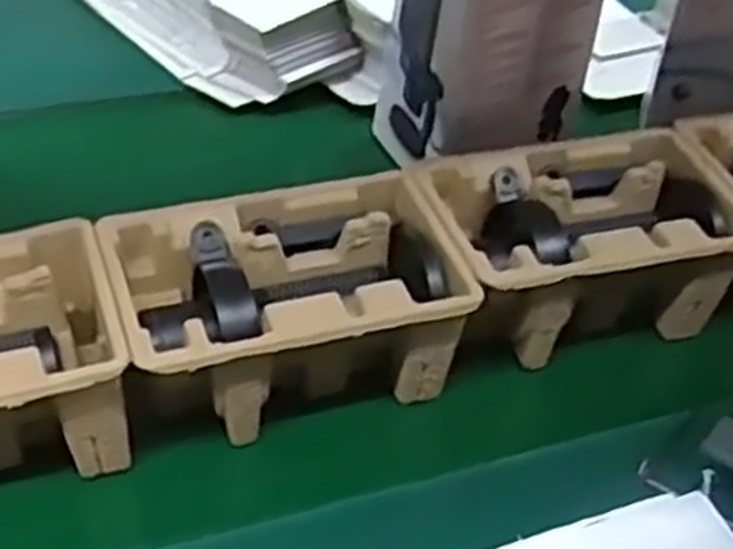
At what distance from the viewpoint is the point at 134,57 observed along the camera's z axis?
1.010 metres

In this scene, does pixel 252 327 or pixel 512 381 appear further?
pixel 512 381

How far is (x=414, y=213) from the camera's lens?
70.2 cm

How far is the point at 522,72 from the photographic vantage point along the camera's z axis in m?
0.819

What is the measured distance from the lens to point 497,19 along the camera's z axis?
0.757m

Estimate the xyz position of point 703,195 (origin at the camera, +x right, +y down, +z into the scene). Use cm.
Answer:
(25.0, -5.7, 73.1)

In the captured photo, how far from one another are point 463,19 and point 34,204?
519mm

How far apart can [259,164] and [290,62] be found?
0.105 m

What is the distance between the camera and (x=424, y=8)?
80.7 cm

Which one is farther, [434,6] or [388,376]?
[434,6]

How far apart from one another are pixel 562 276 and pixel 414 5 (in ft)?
0.950

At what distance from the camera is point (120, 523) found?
678 mm

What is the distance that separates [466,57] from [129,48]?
1.354ft

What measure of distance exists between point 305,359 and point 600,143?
29.2cm

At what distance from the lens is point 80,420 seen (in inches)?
23.24

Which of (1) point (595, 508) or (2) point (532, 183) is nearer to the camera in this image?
(1) point (595, 508)

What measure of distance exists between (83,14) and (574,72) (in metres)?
0.534

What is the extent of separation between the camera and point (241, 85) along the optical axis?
0.963m

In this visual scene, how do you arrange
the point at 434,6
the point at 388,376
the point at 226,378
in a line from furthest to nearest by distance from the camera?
the point at 434,6 > the point at 388,376 > the point at 226,378

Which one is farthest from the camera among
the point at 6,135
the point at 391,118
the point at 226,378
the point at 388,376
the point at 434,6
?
the point at 6,135

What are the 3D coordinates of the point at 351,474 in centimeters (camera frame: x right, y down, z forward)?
(-1.1, 14.9, 71.2)

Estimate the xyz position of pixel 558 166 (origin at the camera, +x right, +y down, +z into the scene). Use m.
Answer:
(0.147, -0.081, 0.752)

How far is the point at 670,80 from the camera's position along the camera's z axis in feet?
2.833
